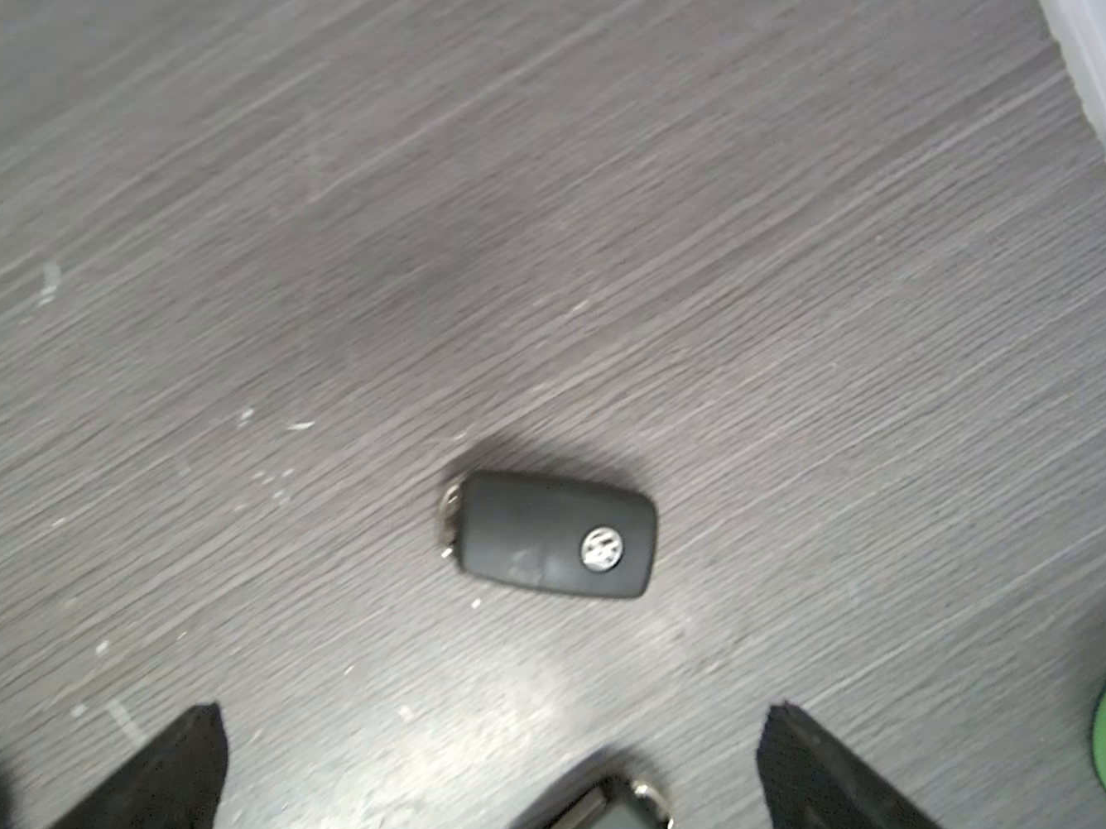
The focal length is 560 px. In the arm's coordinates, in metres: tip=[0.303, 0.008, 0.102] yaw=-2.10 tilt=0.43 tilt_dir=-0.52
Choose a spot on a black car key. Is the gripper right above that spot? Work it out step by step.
Black car key: at (541, 532)
Spot straight below the gripper: (515, 577)
Offset right in the image: about 0.009 m
Offset up in the image: about 0.013 m
Image right, in the arm's axes = (cos(yaw), sin(yaw)) = (cos(-2.10), sin(-2.10)) = (-0.505, -0.863)
Image up, in the arm's axes = (-sin(yaw), cos(yaw)) = (0.863, -0.505)
Move = offset right * image right + offset up * image up = 0.009 * (-0.505, -0.863) + 0.013 * (0.863, -0.505) = (0.007, -0.014) m
Target = tip + move = (0.303, 0.008) + (0.007, -0.014) = (0.310, -0.006) m
Distance to move = sqrt(0.007^2 + (-0.014)^2) = 0.016 m
Lined up (within 0.02 m)? 0.016 < 0.02, so yes
